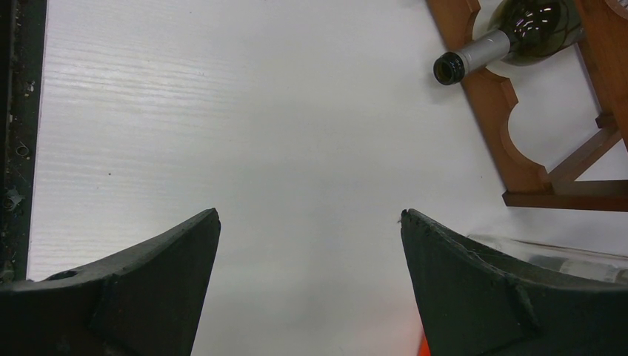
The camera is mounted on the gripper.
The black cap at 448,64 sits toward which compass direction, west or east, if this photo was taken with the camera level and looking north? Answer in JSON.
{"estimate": "east"}
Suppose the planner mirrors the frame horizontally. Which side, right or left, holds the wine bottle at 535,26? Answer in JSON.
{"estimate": "left"}
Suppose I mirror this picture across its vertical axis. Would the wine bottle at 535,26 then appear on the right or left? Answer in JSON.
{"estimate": "left"}
